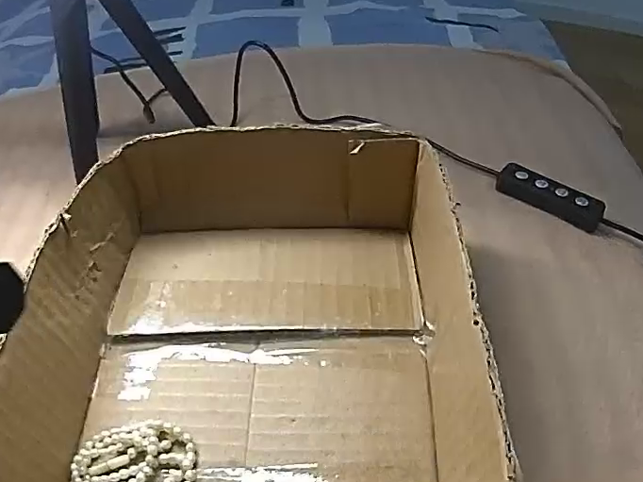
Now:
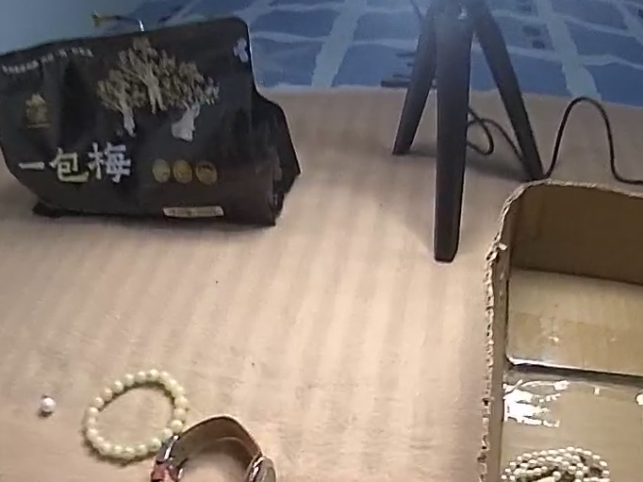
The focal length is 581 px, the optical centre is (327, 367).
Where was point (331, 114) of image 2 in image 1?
[32, 111]
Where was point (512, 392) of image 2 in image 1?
[108, 367]
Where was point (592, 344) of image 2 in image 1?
[204, 302]
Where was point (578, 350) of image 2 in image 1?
[185, 311]
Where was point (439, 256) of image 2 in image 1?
hidden
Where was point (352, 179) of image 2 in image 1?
[30, 173]
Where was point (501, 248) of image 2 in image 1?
[66, 218]
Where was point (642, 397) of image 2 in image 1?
[259, 354]
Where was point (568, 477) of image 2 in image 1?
[142, 455]
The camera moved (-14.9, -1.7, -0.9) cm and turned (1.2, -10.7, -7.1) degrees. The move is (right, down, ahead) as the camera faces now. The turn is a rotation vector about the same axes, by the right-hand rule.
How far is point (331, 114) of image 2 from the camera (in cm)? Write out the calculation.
In image 1: (32, 111)
Lens distortion: too large to triangulate
Depth by eye ≈ 49.6 cm
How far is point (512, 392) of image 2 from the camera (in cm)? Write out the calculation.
In image 1: (108, 367)
Lens distortion: too large to triangulate
Depth by eye ≈ 28.7 cm
